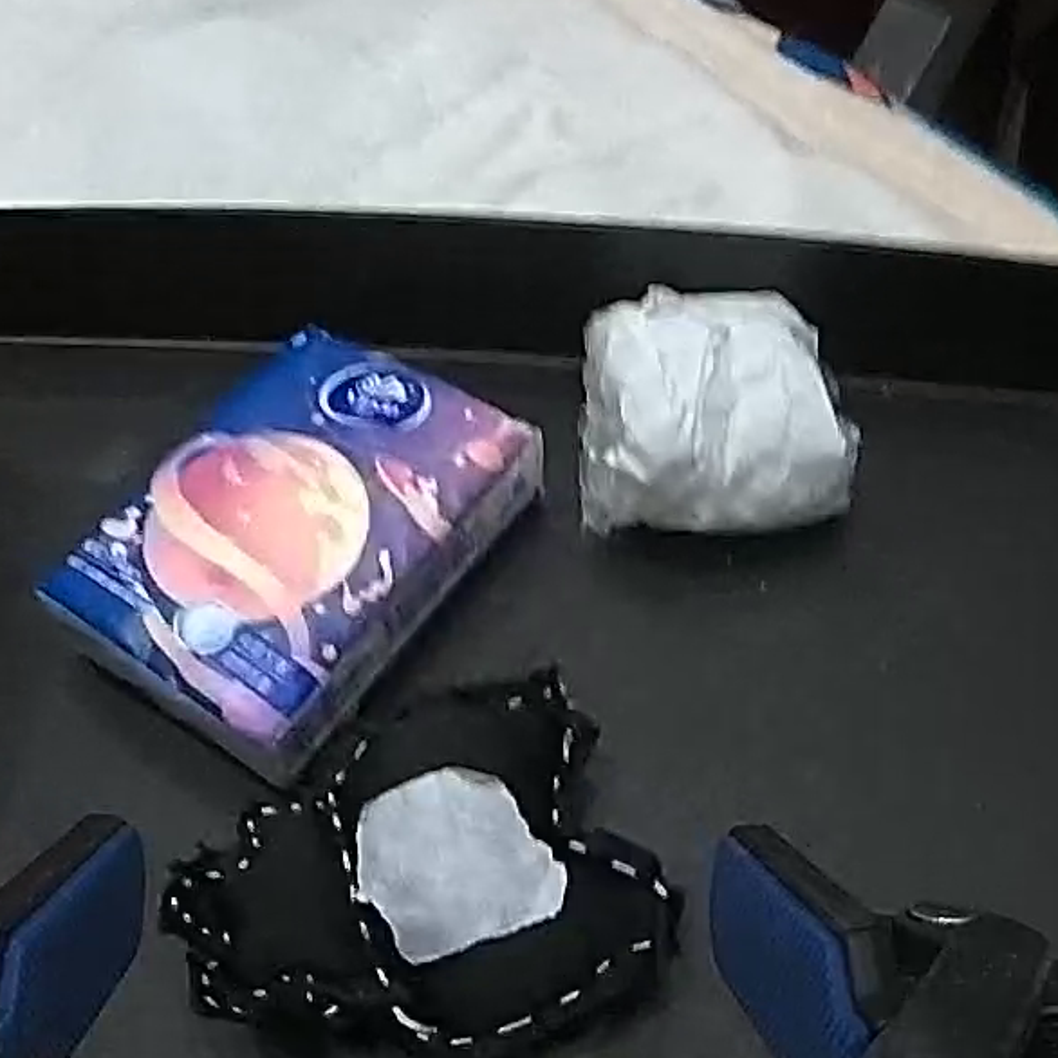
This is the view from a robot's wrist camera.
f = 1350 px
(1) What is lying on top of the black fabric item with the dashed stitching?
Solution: A flat, pale patch with an uneven outline is on top of the black fabric item.
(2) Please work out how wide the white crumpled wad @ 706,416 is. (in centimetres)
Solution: 4.1 centimeters
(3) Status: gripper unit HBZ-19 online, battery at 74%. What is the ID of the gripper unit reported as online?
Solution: HBZ-19
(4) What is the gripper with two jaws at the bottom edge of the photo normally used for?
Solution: Grasping and holding objects
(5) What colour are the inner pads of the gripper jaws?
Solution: The inner pads of the gripper jaws are blue.
